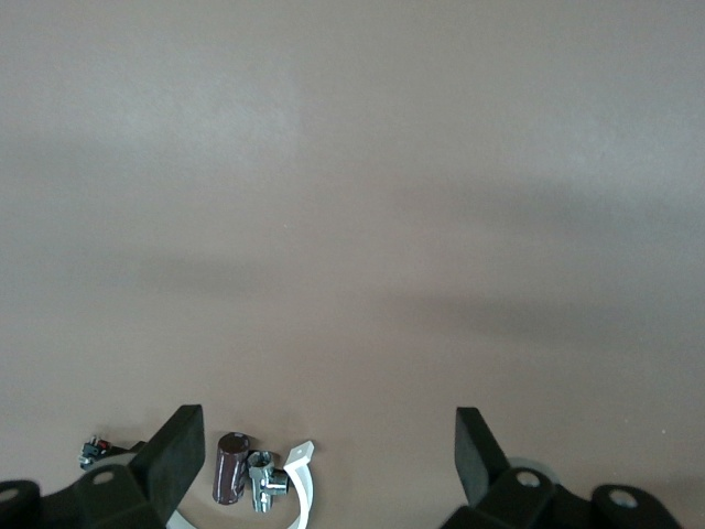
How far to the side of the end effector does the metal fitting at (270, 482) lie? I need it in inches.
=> left by 2.8 in
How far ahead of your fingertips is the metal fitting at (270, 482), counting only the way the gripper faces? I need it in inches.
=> 9.1 in
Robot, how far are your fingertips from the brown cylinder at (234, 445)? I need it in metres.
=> 0.280 m
